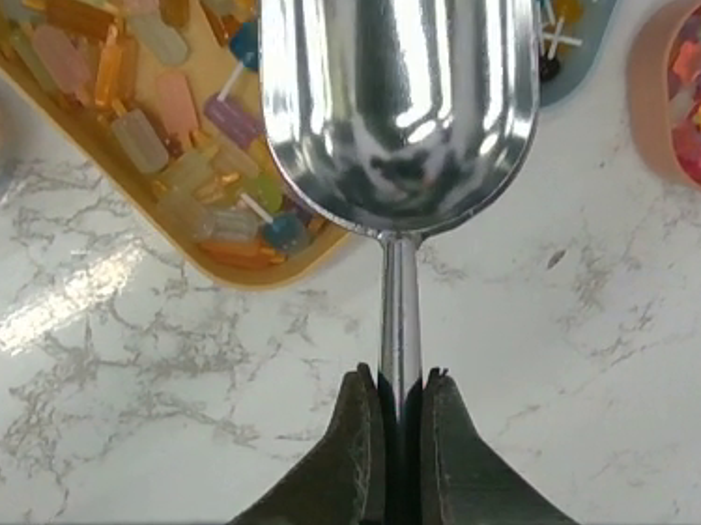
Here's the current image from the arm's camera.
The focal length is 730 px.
Q1. Estimate how far pixel (690, 312) lies from pixel (116, 75) in the physical scene. Reply in plain English.
A1. approx 34.3 centimetres

Q2. Depth reading at pixel (402, 4)? Reply in plain English.
A2. Looks like 13.9 centimetres.

Q3. I'd like the distance from the camera to pixel (236, 8). Reply in plain English.
A3. Roughly 33.1 centimetres from the viewpoint.

Q4. Pixel (690, 312) or pixel (505, 161): which one is farther away from the camera? Reply in plain English.
A4. Pixel (690, 312) is further.

Q5. Which is further off, pixel (645, 438) or pixel (116, 75)? Reply in plain English.
A5. The farther one is pixel (645, 438).

